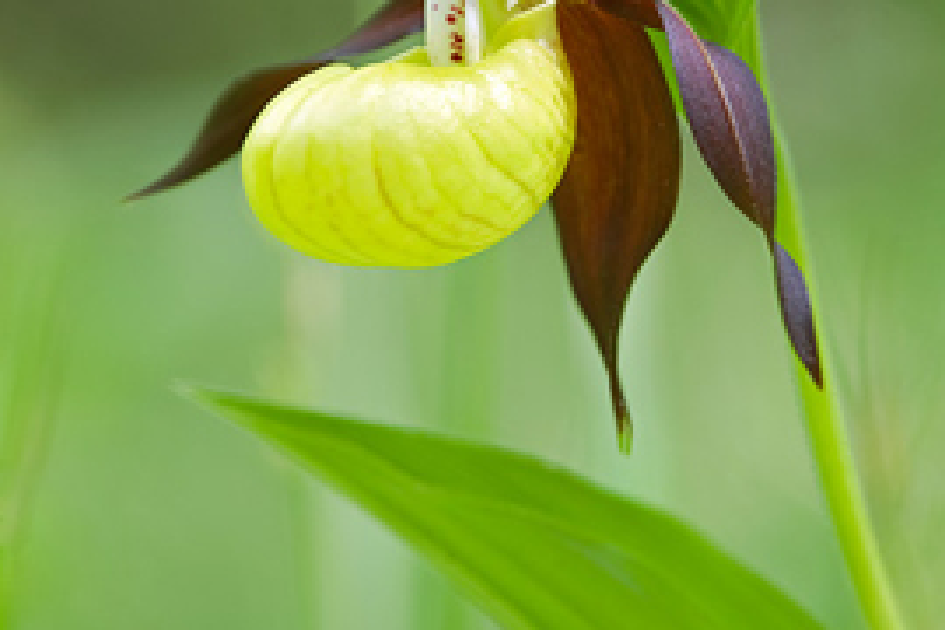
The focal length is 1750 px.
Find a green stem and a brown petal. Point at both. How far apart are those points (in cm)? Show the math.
Green stem: pixel (852, 502), depth ~ 16.8 cm
Brown petal: pixel (614, 173), depth ~ 18.4 cm
Gap across the image ~ 3.8 cm
Depth gap = 18.4 - 16.8 = 1.6 cm
Straight-line distance = sqrt(gap across the image**2 + depth gap**2) = sqrt(3.8**2 + 1.6**2) = 4.1 cm
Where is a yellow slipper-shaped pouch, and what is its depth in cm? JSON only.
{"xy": [414, 155], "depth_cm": 16.1}
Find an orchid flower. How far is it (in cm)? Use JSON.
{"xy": [484, 29], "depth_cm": 18.2}
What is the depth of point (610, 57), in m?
0.182
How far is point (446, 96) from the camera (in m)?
0.165
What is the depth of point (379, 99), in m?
0.163
